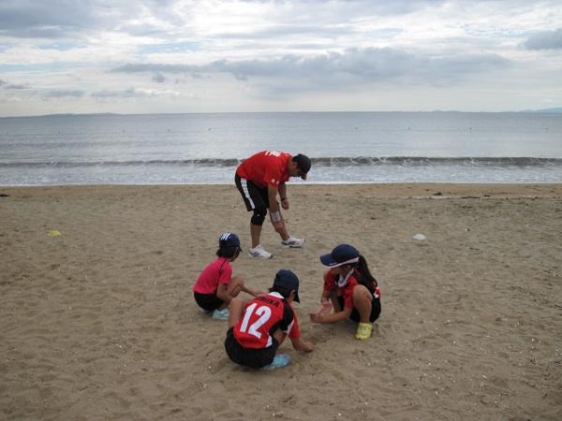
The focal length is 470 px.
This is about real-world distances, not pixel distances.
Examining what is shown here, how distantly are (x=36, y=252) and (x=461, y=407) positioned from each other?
242 inches

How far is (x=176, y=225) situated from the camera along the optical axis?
27.9ft

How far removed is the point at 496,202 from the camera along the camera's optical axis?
10055mm

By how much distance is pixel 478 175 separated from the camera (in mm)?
20391

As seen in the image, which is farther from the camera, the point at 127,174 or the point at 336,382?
the point at 127,174

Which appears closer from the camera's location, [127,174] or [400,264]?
[400,264]

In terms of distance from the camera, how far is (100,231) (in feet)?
26.6

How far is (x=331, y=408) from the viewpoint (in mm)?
3244

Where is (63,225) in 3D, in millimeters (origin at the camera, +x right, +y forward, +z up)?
(-3935, 8523, -279)

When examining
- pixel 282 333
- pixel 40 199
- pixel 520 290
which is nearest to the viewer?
pixel 282 333

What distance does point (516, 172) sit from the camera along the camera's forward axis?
2131 cm

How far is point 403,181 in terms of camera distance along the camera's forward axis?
18.5 metres

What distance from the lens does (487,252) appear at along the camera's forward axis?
6766 millimetres

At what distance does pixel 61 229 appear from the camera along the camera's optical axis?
27.1 feet

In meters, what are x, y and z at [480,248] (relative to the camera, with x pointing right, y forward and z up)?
(2.95, 6.96, -0.56)

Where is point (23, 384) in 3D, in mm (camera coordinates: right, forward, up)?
(-1956, 3588, -1329)

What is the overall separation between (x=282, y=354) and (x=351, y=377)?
639mm

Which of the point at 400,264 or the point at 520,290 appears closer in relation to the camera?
the point at 520,290

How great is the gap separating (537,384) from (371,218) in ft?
18.3

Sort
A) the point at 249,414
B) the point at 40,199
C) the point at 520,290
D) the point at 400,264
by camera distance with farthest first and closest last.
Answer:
the point at 40,199
the point at 400,264
the point at 520,290
the point at 249,414

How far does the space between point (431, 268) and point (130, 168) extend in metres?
20.4

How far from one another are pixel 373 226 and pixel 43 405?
613cm

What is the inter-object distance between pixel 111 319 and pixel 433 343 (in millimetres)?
3102
